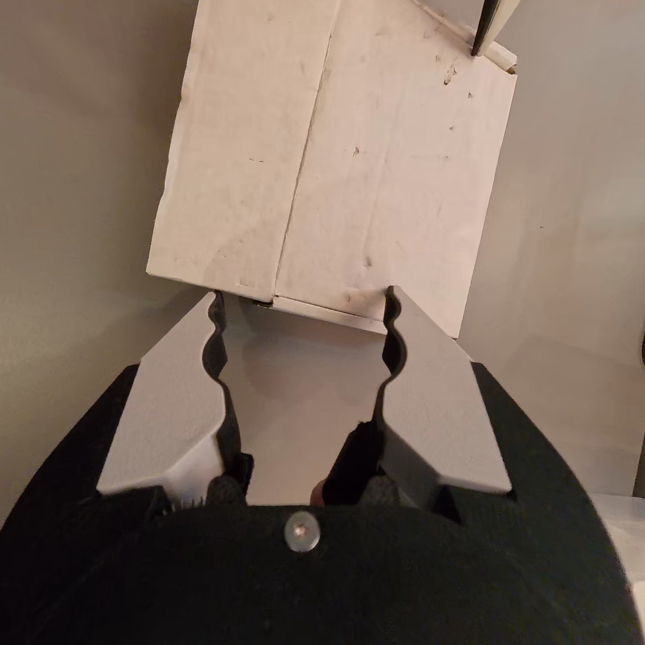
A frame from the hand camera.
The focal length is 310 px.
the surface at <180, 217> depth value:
11 centimeters
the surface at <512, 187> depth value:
25 centimeters
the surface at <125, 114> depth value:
15 centimeters
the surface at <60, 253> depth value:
14 centimeters
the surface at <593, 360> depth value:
30 centimeters
